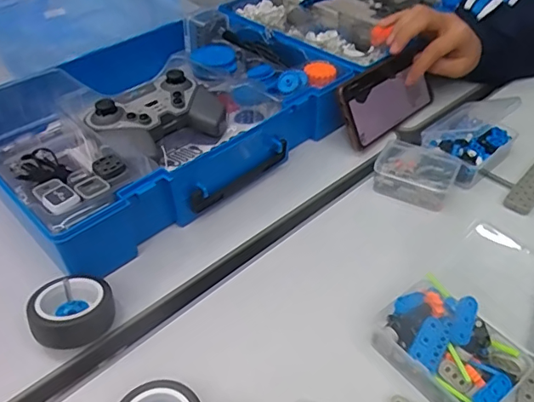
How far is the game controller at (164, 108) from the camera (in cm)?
52.1
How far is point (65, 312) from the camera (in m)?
0.345
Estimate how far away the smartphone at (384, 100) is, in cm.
55.4
